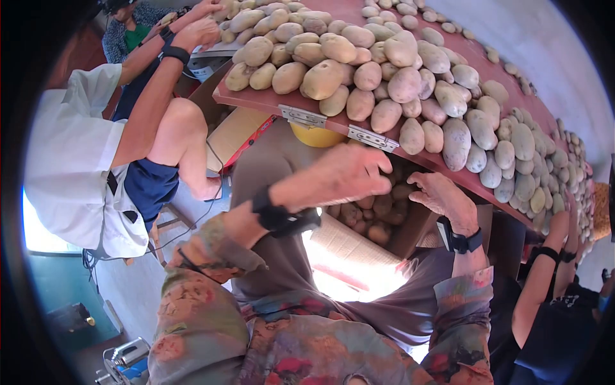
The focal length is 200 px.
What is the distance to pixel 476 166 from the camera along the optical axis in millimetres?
319

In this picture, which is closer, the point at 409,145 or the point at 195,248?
the point at 195,248

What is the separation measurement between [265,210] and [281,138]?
0.715 m

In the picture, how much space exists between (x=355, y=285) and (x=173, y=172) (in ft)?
2.316

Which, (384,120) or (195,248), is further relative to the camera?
(384,120)

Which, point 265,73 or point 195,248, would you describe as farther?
point 265,73

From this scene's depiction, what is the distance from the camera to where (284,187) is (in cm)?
20.5

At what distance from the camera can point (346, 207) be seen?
623mm

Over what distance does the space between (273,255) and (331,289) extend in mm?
450

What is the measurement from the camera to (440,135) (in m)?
0.327

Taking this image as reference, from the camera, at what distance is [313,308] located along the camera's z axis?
0.315m

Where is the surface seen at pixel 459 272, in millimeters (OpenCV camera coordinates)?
(227, 124, 260)

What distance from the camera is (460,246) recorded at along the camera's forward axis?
0.849 ft

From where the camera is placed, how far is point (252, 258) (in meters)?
0.248

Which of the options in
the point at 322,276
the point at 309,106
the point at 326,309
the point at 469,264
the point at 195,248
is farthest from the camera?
the point at 322,276

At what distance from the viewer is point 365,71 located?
29.5 centimetres

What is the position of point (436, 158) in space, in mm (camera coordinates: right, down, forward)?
(236, -86, 363)

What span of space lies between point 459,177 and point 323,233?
374mm

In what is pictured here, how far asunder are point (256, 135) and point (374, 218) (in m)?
0.573

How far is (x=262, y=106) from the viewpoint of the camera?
377 millimetres

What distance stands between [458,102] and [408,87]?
111mm

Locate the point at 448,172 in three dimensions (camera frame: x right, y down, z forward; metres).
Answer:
(0.279, -0.060, 0.377)

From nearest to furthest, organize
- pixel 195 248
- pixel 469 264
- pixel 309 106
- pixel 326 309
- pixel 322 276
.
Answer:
pixel 195 248, pixel 469 264, pixel 326 309, pixel 309 106, pixel 322 276
